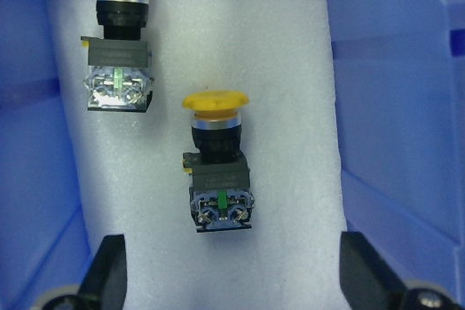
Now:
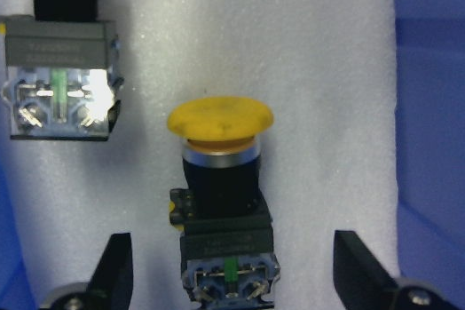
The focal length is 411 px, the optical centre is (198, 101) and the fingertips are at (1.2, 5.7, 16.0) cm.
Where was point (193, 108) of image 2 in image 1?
[198, 95]
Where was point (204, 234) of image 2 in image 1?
[205, 175]
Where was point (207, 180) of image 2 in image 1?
[206, 139]
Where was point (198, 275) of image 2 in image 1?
[201, 203]
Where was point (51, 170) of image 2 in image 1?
[104, 140]
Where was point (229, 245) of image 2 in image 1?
[221, 182]
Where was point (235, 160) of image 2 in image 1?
[224, 125]
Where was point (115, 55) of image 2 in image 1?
[150, 61]
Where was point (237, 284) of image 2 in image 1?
[226, 211]
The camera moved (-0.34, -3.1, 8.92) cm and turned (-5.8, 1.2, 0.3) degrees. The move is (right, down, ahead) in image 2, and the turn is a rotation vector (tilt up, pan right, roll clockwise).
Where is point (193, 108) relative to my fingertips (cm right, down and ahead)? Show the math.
In image 1: (198, 95)
Lens distortion: small
With the camera's turn undone = (198, 95) rotated by (5.8, -1.2, -0.3) degrees = (189, 53)
Disparity in y = 53 − 108 = -55 px
Pixels from centre = 53 − 101 = -48 px
Depth = (focal length × move down − pixels from centre × move ahead) / disparity = (411 × (-3.1) − (-48) × 8.92) / (-55) = (-1274.1 − (-428.16)) / (-55) = -845.94 / (-55) = 15.4 cm
Right of the camera = (x − centre x) × depth / focal length = (193 − 198) × 15.4 / 411 = -0.2 cm
Down from the camera = (y − centre y) × depth / focal length = (108 − 101) × 15.4 / 411 = 0.3 cm
Offset = (right, down, depth) − fingertips = (-0.2, 0.3, 15.4) − (1.2, 5.7, 16.0) = (-1.4, -5.4, -0.6) cm
Would closing now pinch that exact spot? no
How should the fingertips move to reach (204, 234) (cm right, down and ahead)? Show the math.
In image 1: (205, 175)
Lens distortion: small
With the camera's turn undone = (205, 175) rotated by (5.8, -1.2, -0.3) degrees = (197, 133)
Disparity in y = 133 − 234 = -101 px
Pixels from centre = 133 − 101 = 32 px
Depth = (focal length × move down − pixels from centre × move ahead) / disparity = (411 × (-3.1) − 32 × 8.92) / (-101) = (-1274.1 − 285.44) / (-101) = -1559.54 / (-101) = 15.4 cm
Right of the camera = (x − centre x) × depth / focal length = (204 − 198) × 15.4 / 411 = 0.2 cm
Down from the camera = (y − centre y) × depth / focal length = (234 − 101) × 15.4 / 411 = 5.0 cm
Offset = (right, down, depth) − fingertips = (0.2, 5.0, 15.4) − (1.2, 5.7, 16.0) = (-1.0, -0.7, -0.6) cm
Would closing now pinch that exact spot? yes
